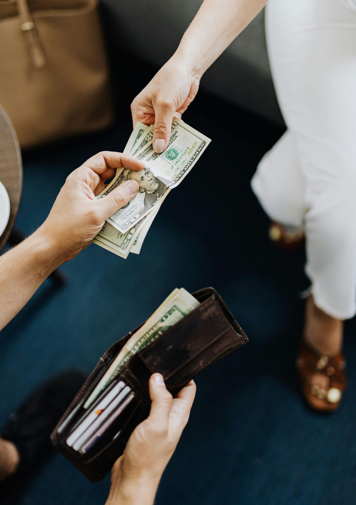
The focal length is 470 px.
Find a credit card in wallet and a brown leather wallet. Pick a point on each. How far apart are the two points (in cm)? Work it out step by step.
Credit card in wallet: pixel (101, 418), depth ≈ 47.2 cm
Brown leather wallet: pixel (137, 371), depth ≈ 46.8 cm
Offset across the image ≈ 6.0 cm
Depth offset = 47.2 − 46.8 = 0.4 cm
Straight-line distance = √(offset across the image² + depth offset²) = √(6.0² + 0.4²) = 6.0 cm
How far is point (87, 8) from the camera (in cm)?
68.1
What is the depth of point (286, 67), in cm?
62.2
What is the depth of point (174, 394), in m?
0.496
